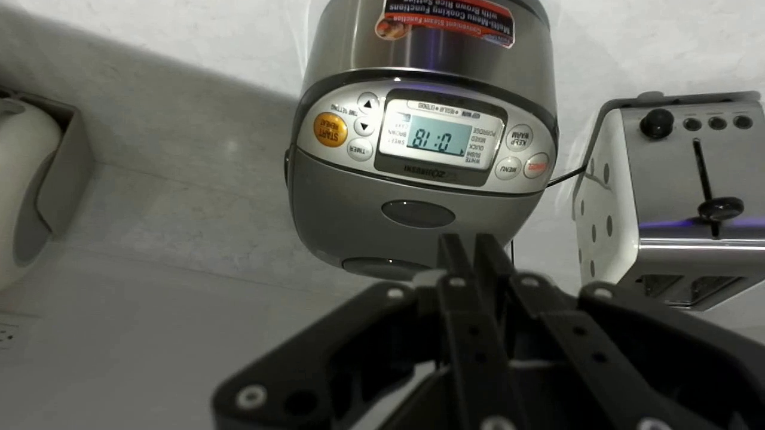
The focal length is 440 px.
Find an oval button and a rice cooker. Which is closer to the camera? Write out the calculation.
Oval button: at (415, 214), depth ~ 35.3 cm
Rice cooker: at (421, 156), depth ~ 31.6 cm
Compare the depths: 31.6 < 35.3
Answer: rice cooker
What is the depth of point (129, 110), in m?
0.60
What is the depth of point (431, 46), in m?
0.30
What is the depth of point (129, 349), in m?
0.67
